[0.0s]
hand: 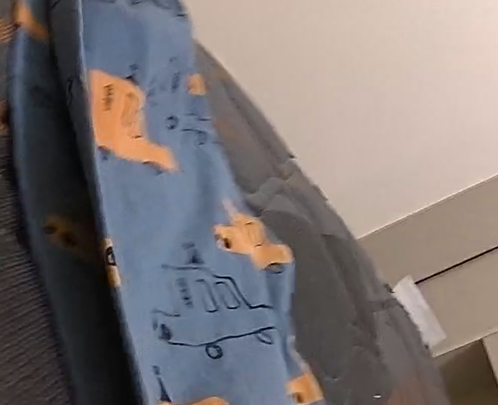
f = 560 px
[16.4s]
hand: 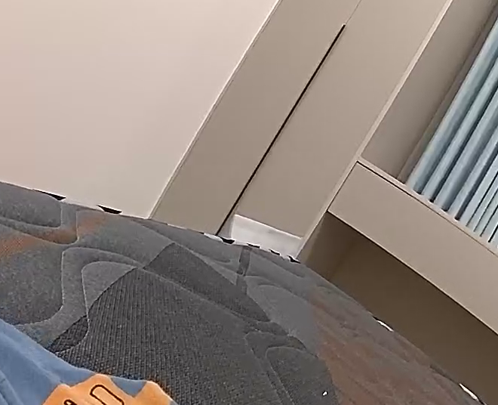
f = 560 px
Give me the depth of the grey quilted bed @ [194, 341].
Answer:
36.5 cm
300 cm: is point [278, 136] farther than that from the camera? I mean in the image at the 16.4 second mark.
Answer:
nope
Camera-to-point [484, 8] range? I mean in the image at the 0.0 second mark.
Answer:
148.9 cm
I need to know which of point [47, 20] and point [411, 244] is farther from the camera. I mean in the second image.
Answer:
point [411, 244]
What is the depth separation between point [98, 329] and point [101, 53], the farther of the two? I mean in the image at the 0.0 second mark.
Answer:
7.0 cm
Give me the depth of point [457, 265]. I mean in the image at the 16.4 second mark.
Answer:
161.1 cm
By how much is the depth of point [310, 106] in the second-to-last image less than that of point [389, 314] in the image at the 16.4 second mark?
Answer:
36.2 cm
